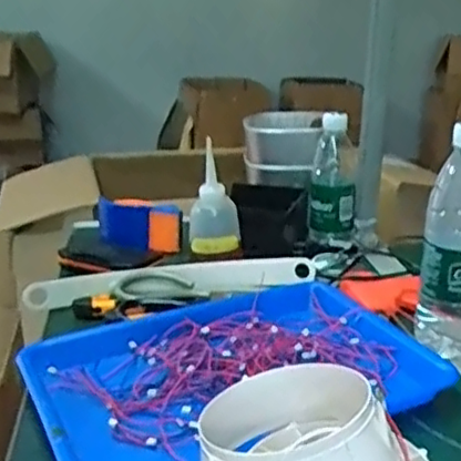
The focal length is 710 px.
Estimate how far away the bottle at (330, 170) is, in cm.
94.4
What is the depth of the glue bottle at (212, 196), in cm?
85.3
